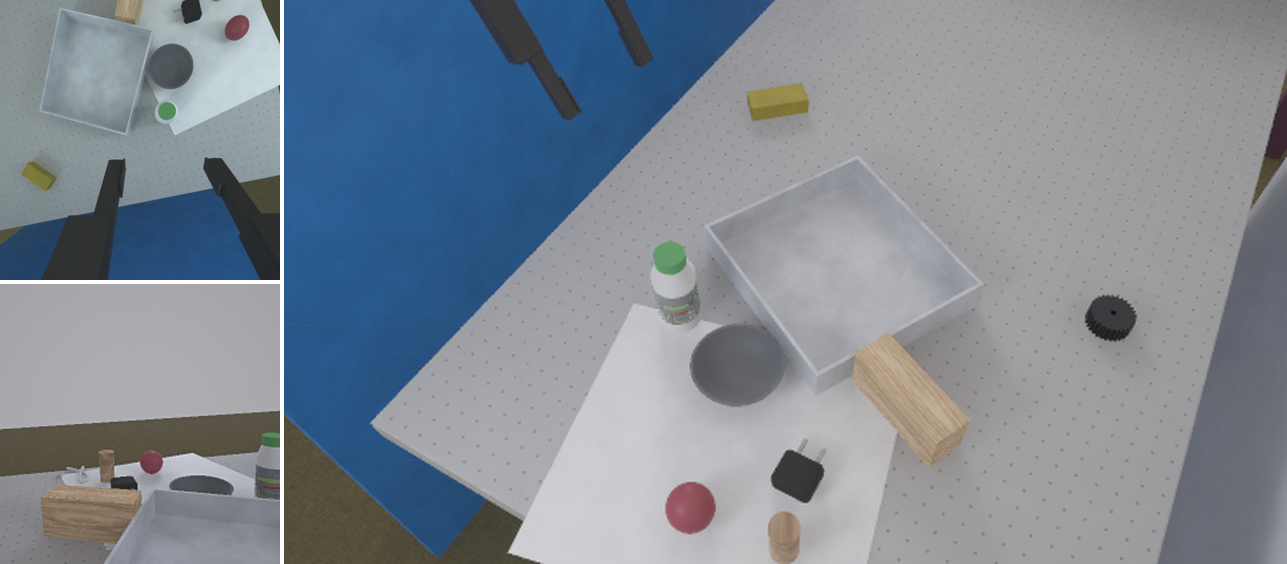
What is the distance between the camera and the plug near 190,11?
1. 35.1 cm
2. 17.0 cm
3. 72.5 cm
4. 149.9 cm
=> 1
Ranking the tray near 96,70 and the ball near 237,27 by distance from the camera, which comes out farther?
1. the ball
2. the tray
=> 2
Depth of the bottle near 166,112 from the viewer?
1. 14.6 cm
2. 29.6 cm
=> 2
Check: the bowl near 171,66 nearer than 70 cm to camera?
1. No
2. Yes
=> 2
